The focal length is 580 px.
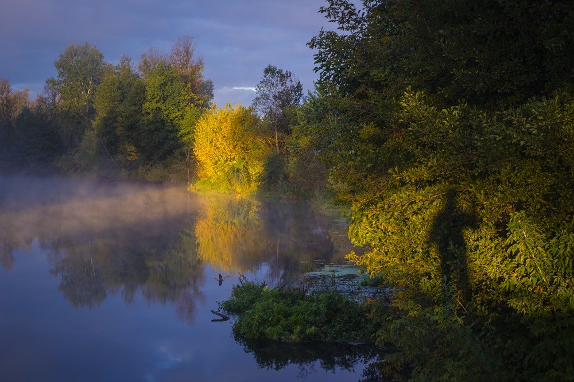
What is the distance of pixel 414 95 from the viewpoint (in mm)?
7535

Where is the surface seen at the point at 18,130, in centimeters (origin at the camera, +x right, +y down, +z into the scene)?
(-3070, -691, 6612)

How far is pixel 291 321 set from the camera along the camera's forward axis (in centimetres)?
1105

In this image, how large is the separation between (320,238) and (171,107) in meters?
33.5

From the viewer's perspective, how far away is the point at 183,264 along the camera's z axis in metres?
19.3

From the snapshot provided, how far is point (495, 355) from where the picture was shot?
6.47m

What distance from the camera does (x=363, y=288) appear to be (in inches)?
542

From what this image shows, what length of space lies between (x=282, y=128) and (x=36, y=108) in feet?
151

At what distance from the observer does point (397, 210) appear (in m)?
7.90

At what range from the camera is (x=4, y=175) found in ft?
218

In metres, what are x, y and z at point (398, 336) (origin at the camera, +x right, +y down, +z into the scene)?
(1.45, 1.91, 7.55)

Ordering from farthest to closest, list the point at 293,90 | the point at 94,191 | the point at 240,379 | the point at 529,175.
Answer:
the point at 94,191 > the point at 293,90 > the point at 240,379 > the point at 529,175

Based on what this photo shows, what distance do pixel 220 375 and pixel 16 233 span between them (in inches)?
782

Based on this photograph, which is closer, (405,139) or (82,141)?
(405,139)

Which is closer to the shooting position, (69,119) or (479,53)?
(479,53)

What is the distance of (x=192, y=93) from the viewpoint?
2152 inches

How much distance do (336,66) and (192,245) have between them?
14.3 m

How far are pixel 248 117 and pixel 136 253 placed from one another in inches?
999

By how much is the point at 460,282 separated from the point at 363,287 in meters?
6.86

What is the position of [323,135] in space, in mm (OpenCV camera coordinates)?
(625, -959, 9930)

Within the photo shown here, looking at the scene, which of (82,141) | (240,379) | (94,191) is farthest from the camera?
(82,141)

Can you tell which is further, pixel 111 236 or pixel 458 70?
pixel 111 236

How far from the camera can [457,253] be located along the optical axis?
22.4 feet
